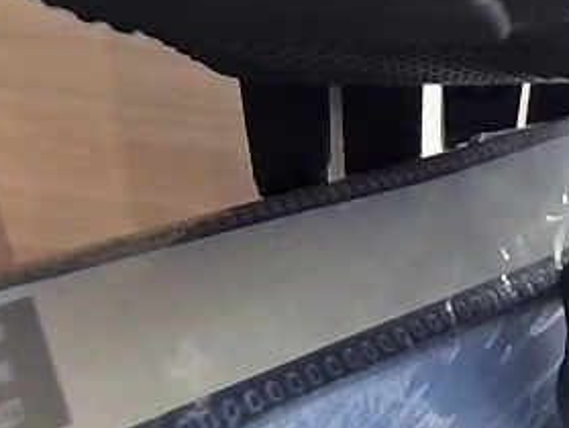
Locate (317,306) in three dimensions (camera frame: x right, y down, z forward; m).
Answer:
(0.004, 0.012, 0.078)

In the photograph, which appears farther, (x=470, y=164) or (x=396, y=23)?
(x=470, y=164)

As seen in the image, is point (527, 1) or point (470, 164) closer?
point (527, 1)

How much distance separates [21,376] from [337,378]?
0.034m

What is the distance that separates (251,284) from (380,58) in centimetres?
3.3

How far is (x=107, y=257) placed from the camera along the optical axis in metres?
0.084

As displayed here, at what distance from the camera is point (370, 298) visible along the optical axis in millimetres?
78

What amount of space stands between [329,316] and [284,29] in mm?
35

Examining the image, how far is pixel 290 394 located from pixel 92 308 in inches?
1.03

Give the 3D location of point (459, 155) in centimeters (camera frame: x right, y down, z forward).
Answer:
(2.7, -0.9, 9.2)

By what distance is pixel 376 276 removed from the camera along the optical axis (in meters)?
0.080

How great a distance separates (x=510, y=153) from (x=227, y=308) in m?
0.049

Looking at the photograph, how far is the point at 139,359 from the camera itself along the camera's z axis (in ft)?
0.245

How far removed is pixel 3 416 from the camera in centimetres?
7.1

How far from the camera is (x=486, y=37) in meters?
0.059

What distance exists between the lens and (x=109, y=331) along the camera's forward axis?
7.7 centimetres

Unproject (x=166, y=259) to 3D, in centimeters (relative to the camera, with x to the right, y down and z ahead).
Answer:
(-1.5, 0.6, 8.4)

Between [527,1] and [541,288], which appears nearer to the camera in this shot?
[527,1]

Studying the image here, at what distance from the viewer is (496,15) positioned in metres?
0.054

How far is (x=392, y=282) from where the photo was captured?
0.079 m
